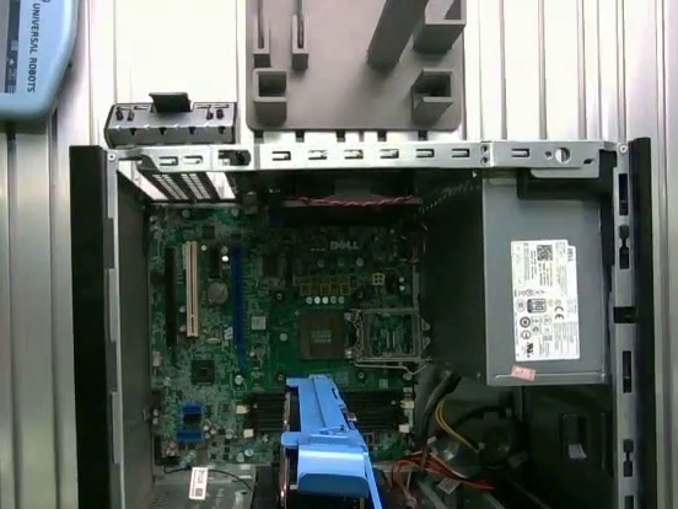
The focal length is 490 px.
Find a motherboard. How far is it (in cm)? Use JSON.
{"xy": [267, 295], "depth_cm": 45.2}
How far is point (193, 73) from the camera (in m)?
0.465
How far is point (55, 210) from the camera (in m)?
0.464
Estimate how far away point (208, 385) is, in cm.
44.9
